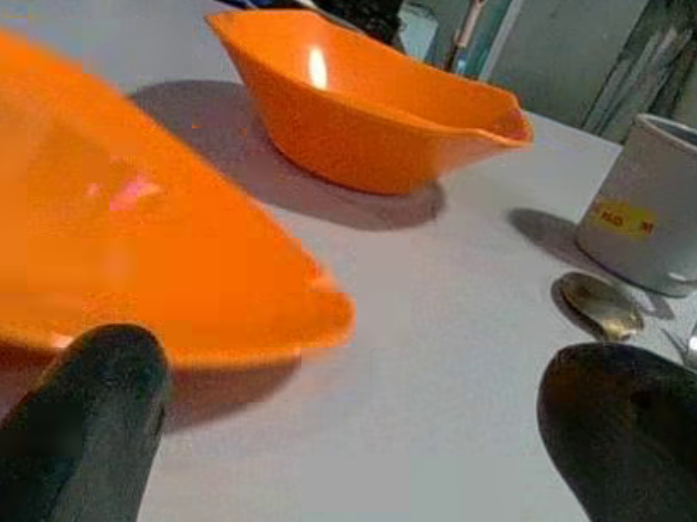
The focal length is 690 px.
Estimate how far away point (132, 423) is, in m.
0.082
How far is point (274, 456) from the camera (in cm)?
18.0
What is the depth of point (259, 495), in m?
0.167
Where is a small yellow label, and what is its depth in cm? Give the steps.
Pixel: (627, 218)
Edge pixels: (591, 205), (654, 229)
Span in the image = √((654 − 591)² + (229 − 205)²) = 67 px
Physical span ≈ 3.8 cm
Distance from the camera = focal length × physical span ÷ span in the image = 690 × 3.8 ÷ 67 = 39.1 cm
